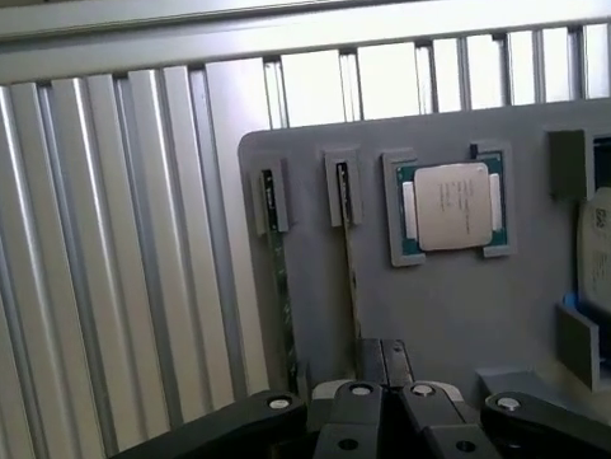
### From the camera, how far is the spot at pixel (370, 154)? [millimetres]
Maybe 257 millimetres.

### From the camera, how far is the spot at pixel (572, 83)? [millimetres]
Maybe 255 millimetres.

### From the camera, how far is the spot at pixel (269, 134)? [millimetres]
Maybe 260 millimetres.

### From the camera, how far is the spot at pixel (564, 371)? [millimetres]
Maybe 268 millimetres.

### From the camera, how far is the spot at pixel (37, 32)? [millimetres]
Maybe 265 millimetres.

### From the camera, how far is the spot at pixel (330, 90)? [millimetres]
Maybe 261 millimetres.

